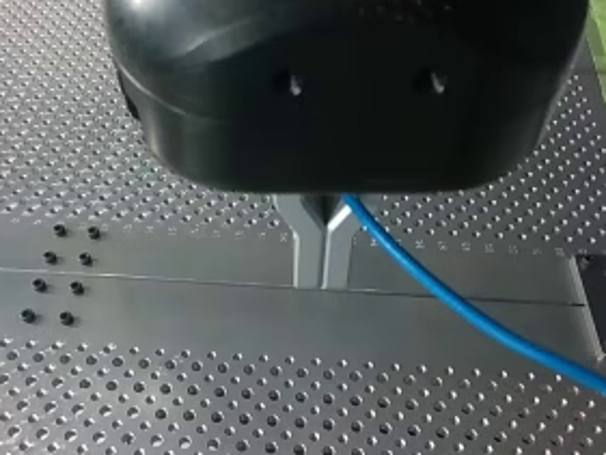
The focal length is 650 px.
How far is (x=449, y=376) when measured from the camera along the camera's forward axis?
0.494 metres

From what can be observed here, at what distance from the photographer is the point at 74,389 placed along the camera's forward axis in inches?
18.48

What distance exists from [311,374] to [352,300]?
0.076 metres

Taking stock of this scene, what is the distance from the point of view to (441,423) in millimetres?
468

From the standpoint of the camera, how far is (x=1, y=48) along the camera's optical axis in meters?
0.746

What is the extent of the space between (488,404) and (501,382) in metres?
0.022

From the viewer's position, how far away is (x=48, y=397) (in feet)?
1.522

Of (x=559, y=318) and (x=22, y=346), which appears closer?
(x=22, y=346)

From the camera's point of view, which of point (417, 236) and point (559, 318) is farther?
point (417, 236)

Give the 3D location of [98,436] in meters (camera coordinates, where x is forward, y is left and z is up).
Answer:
(0.447, 0.143, -0.146)

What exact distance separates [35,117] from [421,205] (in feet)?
1.312

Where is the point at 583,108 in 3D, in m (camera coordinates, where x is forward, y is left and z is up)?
(0.716, -0.295, 0.125)

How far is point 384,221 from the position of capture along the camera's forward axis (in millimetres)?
597

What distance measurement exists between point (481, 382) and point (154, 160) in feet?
1.186

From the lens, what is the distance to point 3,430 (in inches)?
17.56

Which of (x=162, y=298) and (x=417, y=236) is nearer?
(x=162, y=298)

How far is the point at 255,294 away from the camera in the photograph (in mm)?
535

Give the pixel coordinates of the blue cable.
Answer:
(497, 322)
